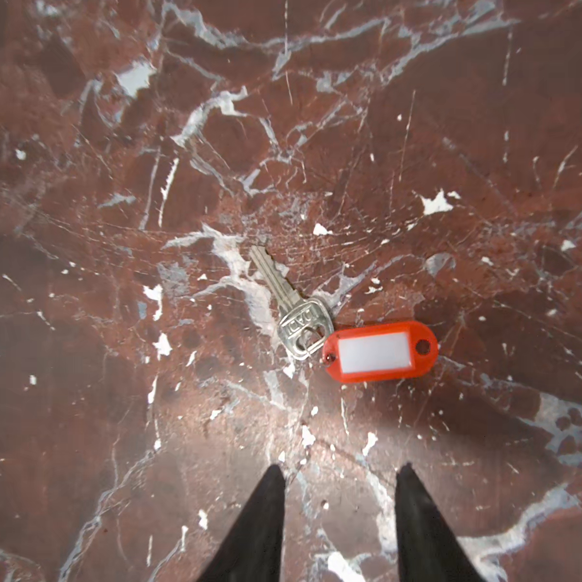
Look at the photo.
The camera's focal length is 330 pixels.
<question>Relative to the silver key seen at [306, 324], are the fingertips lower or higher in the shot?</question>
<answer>lower</answer>
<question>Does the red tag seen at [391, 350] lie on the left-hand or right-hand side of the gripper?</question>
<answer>right</answer>
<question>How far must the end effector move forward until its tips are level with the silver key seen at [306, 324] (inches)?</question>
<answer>about 2.5 inches</answer>
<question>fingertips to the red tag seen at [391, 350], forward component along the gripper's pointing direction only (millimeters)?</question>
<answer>about 51 millimeters</answer>
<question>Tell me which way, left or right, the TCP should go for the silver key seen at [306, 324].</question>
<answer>left</answer>
